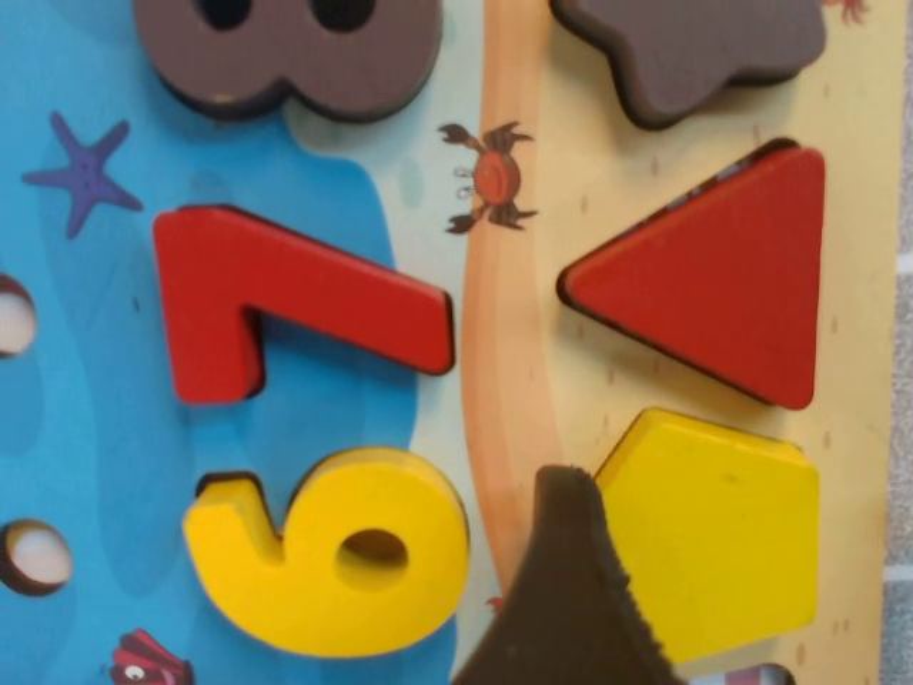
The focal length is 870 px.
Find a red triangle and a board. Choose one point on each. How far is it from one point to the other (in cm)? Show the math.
Red triangle: at (713, 278), depth ≈ 11.5 cm
Board: at (514, 371), depth ≈ 12.3 cm
Difference in the image plane ≈ 2.9 cm
Depth difference = 12.3 - 11.5 = 0.8 cm
Straight-line distance = √(difference in the image plane² + depth difference²) = √(2.9² + 0.8²) = 3.0 cm
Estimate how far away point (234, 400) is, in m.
0.120
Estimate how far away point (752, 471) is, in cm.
12.0
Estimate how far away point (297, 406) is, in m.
0.126
